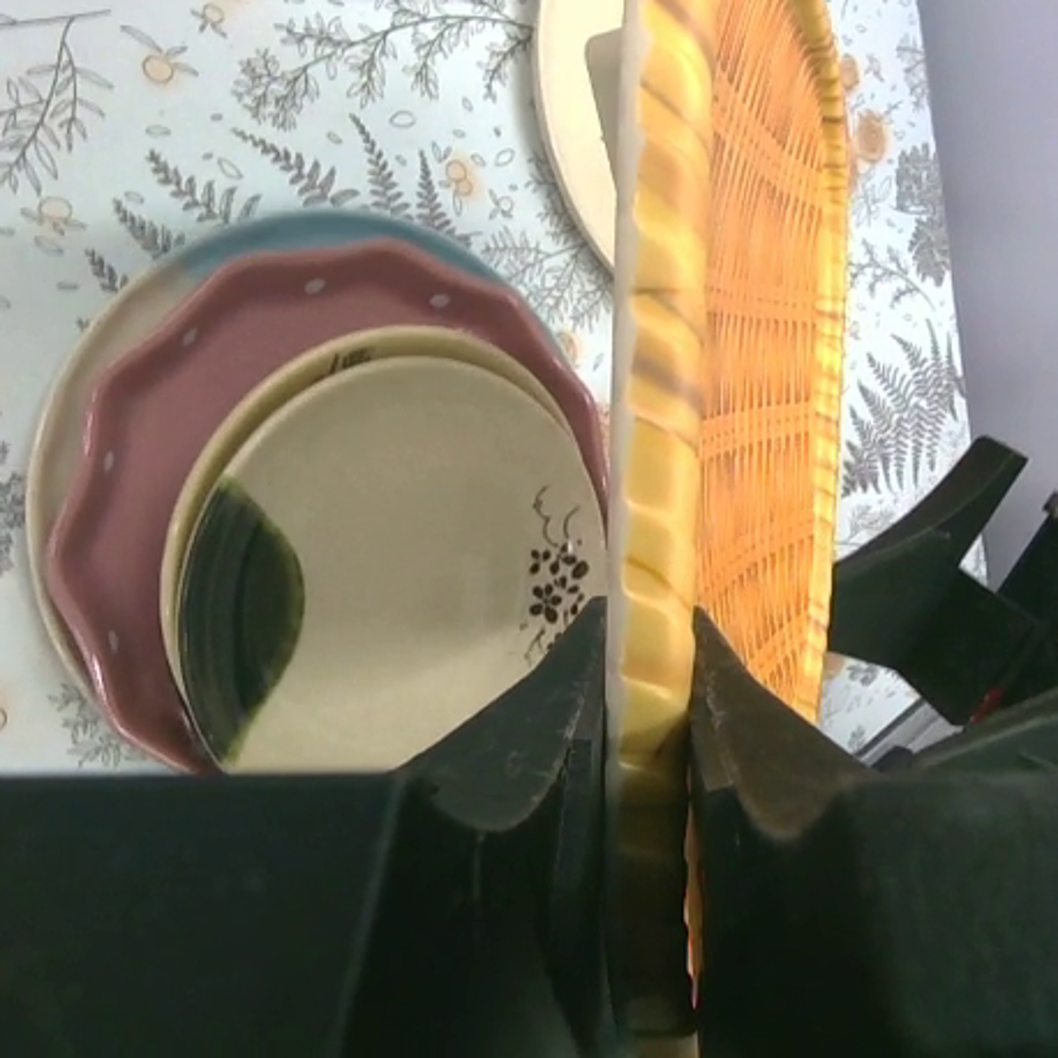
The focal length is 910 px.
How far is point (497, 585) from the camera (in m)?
0.322
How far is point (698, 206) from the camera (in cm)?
9.7
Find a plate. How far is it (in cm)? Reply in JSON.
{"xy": [393, 550], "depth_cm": 29.1}
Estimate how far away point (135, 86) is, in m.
0.275
